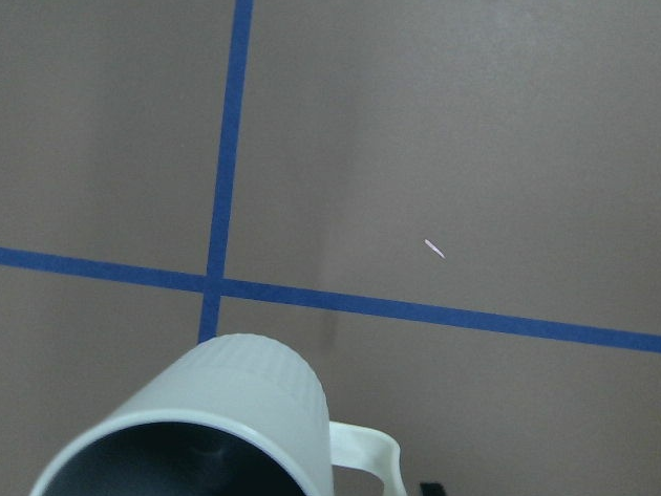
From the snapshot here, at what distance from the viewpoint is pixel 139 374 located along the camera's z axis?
0.280 m

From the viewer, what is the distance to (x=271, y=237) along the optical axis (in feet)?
0.911

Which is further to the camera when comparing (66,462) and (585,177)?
(585,177)

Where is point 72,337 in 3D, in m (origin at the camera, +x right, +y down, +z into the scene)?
(-0.148, 0.051, 0.279)

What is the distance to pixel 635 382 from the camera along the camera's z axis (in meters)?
0.280

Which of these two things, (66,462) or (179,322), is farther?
(179,322)

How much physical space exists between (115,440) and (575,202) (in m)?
0.258

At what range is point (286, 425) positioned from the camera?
132mm

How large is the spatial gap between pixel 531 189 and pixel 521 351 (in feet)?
0.307

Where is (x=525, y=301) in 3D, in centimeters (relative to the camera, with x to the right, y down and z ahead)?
(11.2, 3.1, 27.9)

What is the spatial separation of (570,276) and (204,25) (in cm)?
25.3

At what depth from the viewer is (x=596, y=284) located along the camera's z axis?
0.913 ft

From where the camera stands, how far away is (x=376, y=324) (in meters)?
0.279

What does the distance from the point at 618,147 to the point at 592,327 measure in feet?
0.342

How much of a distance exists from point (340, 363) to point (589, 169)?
18.0 cm

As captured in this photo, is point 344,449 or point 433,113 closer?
point 344,449

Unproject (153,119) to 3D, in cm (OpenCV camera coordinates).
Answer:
(-10.1, -7.4, 27.6)

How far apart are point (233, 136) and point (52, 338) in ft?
0.510

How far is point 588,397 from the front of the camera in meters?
0.280

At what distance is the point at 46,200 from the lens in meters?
0.277

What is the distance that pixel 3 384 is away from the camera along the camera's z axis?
27.9 centimetres

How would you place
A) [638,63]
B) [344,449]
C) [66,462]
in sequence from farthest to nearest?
[638,63], [344,449], [66,462]

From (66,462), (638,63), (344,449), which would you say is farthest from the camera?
(638,63)
